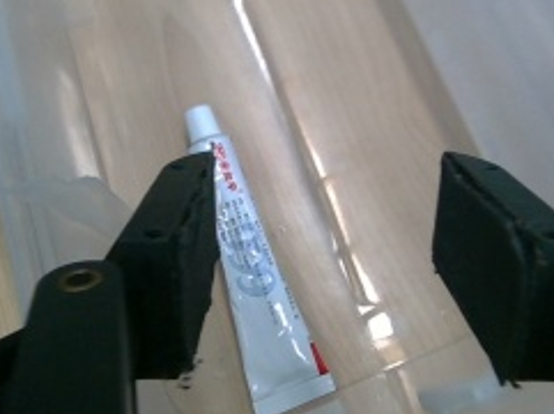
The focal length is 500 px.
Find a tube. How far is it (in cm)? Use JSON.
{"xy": [258, 274], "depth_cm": 21.8}
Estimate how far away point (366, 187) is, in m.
0.24
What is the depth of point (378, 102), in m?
0.25
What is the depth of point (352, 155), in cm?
24.2
